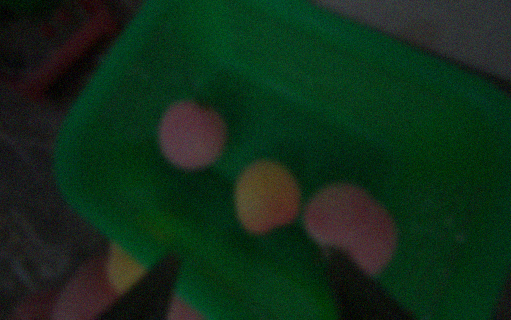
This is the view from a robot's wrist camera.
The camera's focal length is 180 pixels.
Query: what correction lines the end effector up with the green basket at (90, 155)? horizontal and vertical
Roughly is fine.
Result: left by 17 centimeters / up by 1 centimeter
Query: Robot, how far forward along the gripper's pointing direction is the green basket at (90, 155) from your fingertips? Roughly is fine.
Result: 10 centimeters
